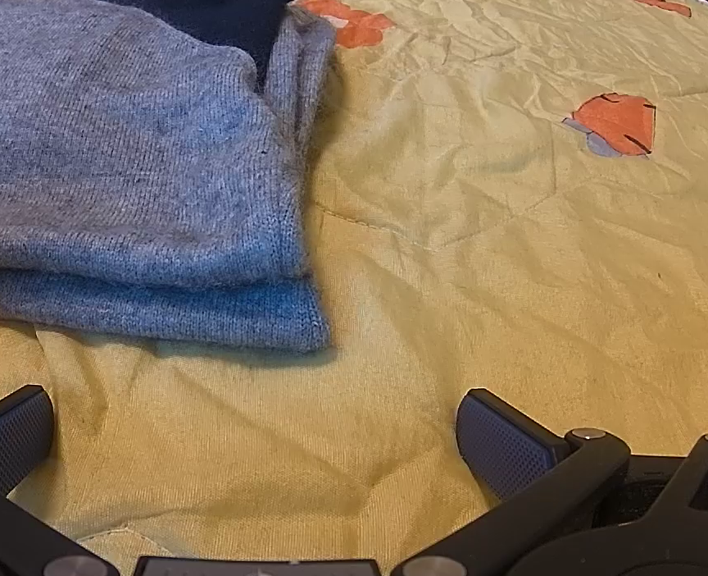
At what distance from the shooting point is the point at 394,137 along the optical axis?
0.252 m

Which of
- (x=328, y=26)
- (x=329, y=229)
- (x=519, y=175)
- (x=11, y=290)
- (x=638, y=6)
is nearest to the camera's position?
(x=11, y=290)

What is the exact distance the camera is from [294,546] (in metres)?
0.122

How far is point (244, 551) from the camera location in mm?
118

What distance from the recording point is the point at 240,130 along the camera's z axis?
0.619ft

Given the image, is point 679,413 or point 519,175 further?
point 519,175

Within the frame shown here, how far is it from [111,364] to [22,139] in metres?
0.093

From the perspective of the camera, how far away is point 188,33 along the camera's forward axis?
24.7 centimetres

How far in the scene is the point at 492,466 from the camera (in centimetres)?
12.6

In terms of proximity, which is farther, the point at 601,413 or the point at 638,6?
the point at 638,6

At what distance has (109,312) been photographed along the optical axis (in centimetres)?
15.4

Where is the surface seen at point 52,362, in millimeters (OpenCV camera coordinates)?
(-79, 21, 147)

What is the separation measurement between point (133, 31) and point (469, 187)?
0.159 m

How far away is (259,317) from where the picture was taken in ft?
0.513

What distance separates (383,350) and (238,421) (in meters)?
0.045

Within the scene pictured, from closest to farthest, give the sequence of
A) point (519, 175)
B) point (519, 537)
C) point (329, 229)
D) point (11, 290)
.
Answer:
point (519, 537), point (11, 290), point (329, 229), point (519, 175)

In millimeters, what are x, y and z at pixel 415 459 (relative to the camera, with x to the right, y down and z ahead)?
(15, 41, 142)

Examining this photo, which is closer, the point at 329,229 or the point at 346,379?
the point at 346,379

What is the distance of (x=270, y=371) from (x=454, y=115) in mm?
174

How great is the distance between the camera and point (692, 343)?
177 mm

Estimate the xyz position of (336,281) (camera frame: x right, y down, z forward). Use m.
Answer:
(-0.005, -0.002, 0.183)

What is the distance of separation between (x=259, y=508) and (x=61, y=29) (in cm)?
22.2

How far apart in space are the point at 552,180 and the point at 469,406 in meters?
0.136
